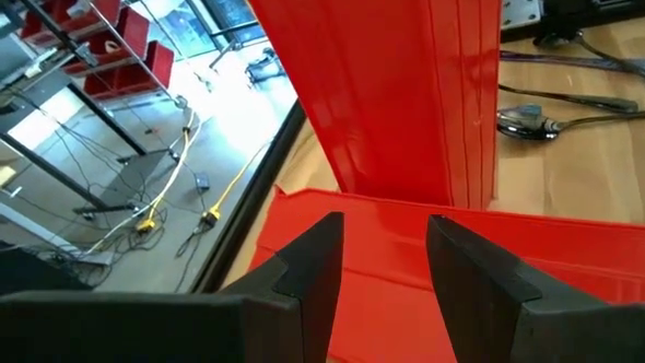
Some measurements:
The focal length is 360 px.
Q1. How far ahead of the fingertips, in the direction they point, is the spoon located at (523, 123) (m)?
A1. 0.267 m

Q2. sideways move needed to align with the spoon located at (523, 123) (m)?
A2. Right by 0.166 m

